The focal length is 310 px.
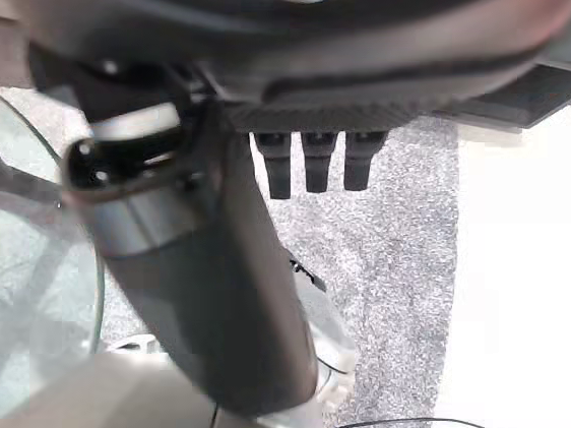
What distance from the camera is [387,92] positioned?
53 millimetres

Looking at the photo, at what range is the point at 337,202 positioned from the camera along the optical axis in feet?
2.019

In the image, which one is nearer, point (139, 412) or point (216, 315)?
point (216, 315)

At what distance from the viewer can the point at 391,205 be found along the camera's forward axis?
24.05 inches

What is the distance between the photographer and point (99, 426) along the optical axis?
0.380ft

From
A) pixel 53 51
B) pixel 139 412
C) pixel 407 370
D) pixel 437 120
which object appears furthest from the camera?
pixel 437 120

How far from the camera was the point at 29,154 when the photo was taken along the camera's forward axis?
2.153 ft

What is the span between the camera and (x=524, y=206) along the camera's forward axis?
0.605 metres

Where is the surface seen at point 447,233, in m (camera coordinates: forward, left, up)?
(0.598, -0.318, -0.037)

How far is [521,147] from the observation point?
628mm

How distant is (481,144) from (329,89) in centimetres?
71.2

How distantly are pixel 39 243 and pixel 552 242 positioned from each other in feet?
3.340

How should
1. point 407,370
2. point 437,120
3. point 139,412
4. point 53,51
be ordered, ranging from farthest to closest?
point 437,120
point 407,370
point 139,412
point 53,51

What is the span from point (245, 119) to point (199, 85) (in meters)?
0.018

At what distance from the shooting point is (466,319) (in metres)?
0.566

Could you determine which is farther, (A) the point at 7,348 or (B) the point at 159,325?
(A) the point at 7,348

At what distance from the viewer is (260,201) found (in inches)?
2.62

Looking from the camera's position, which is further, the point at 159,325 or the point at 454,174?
the point at 454,174

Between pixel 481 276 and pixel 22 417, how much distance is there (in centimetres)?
66.4

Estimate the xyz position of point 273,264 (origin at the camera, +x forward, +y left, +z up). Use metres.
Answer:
(0.070, 0.003, -0.012)

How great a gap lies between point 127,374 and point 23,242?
663 millimetres

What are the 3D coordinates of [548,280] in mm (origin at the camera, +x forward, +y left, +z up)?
(577, -501, -126)

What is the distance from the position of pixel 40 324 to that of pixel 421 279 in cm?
73.8
